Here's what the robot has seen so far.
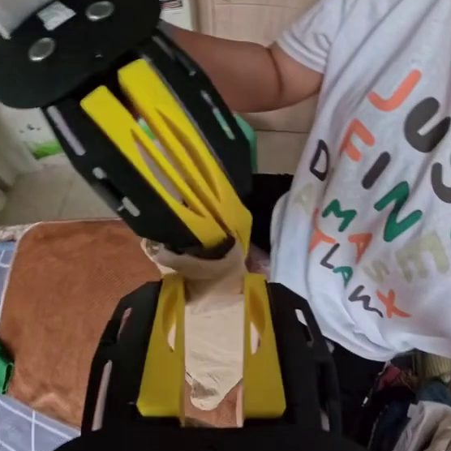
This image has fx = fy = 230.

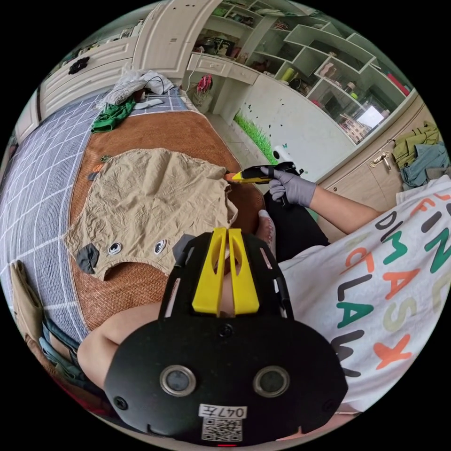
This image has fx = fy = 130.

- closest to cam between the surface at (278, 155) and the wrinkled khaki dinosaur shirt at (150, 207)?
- The wrinkled khaki dinosaur shirt at (150, 207).
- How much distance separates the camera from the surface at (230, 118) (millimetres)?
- Roughly 2005 mm.
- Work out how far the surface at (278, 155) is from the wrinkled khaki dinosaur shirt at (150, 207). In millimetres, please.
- Roughly 1781 mm.
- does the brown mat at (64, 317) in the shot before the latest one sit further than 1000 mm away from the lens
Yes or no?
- No.
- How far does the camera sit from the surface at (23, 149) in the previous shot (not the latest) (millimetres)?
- Roughly 1775 mm.
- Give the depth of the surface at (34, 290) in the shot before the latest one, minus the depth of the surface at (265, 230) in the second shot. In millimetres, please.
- 268 mm.
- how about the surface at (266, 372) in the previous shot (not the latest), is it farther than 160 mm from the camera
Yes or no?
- No.
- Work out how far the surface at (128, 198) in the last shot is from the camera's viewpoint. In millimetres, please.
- Roughly 400 mm.
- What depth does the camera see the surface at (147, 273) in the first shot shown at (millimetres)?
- Roughly 754 mm.
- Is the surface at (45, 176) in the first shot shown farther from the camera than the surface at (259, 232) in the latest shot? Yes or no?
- Yes.
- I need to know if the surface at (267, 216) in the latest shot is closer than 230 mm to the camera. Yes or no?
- No.
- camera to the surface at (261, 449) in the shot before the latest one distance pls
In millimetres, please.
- Roughly 37 mm.
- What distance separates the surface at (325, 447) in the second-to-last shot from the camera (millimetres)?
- Roughly 36 mm.
